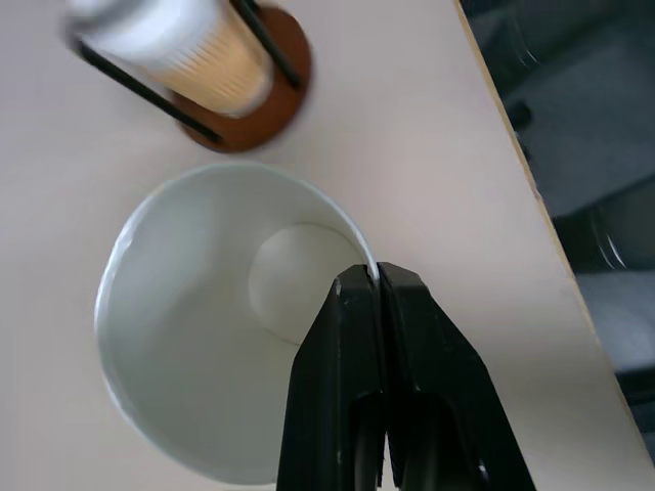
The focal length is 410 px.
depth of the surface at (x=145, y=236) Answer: Approximately 108 millimeters.
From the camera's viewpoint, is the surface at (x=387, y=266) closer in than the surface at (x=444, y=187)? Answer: Yes
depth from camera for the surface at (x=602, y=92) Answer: Close to 883 millimeters.
